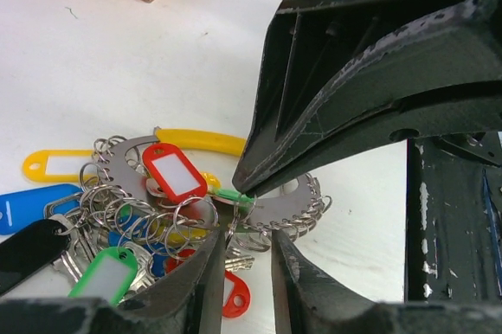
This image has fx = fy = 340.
What is the depth gap between the gripper fingertips and the red-tagged key at x=167, y=163, along the approach direction only in meters? Number only. 0.047
How far are the gripper fingertips from the small green-tagged key at x=107, y=278 in meters? Number only. 0.072
how far forward must the claw go to be level with the blue tag at x=8, y=213
Answer in meters. Number only. 0.021
Which way should the end effector shift to line up with the red-tagged key at x=167, y=163, left or right? left
Is the black tag at x=17, y=258 left or right of the gripper, and by how much in meters? Number only. Positive means right. -0.109
